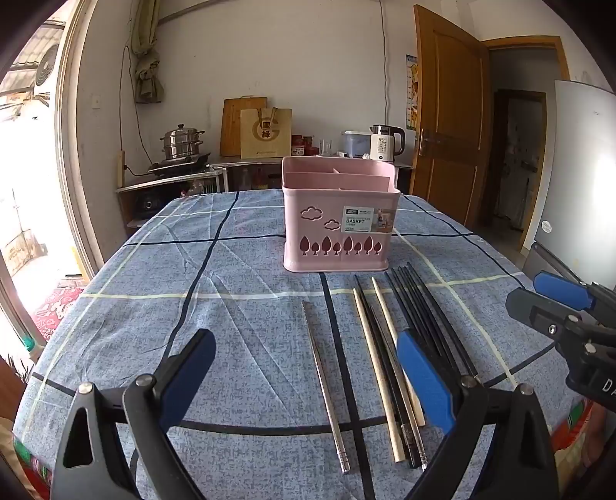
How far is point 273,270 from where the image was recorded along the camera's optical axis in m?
0.311

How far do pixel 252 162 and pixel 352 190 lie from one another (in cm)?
108.2

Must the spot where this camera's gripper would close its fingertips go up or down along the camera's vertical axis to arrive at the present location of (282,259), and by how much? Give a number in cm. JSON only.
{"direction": "up", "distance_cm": 4.2}

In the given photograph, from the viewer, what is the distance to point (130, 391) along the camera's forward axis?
0.179 ft

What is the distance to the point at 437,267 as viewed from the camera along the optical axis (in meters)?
0.321

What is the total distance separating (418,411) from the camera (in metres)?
0.145

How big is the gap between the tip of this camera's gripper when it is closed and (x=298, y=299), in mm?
134

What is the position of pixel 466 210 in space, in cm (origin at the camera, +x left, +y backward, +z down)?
(-131.4, -155.6, -44.1)

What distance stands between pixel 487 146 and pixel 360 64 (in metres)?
1.180

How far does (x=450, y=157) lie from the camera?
128.0 cm

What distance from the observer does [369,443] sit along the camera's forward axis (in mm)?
128

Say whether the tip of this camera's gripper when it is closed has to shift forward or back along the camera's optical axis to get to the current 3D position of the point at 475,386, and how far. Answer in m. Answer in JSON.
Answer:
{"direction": "back", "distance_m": 0.072}

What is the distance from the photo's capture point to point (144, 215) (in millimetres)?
1289

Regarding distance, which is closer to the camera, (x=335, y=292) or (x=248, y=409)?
(x=248, y=409)

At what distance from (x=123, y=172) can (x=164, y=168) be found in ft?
1.081

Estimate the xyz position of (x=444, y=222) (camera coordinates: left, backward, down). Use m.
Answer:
(-0.332, -0.485, -0.101)

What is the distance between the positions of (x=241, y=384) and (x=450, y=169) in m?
1.754

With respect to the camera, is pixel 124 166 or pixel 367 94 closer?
pixel 124 166

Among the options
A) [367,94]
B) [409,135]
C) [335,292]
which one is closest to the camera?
[335,292]

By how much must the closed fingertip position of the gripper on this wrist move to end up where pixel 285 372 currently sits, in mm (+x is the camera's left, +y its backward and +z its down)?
(16, -53, 56)

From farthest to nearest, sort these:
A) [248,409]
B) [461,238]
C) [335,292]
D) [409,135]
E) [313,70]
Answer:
1. [409,135]
2. [313,70]
3. [461,238]
4. [335,292]
5. [248,409]

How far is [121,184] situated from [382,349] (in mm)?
1596

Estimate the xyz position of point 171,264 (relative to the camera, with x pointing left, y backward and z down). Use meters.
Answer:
(0.200, -0.319, 0.000)

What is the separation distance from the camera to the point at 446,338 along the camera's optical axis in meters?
0.209

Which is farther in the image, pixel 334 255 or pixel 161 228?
pixel 161 228

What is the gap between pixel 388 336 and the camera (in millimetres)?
218

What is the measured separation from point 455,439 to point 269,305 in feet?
0.749
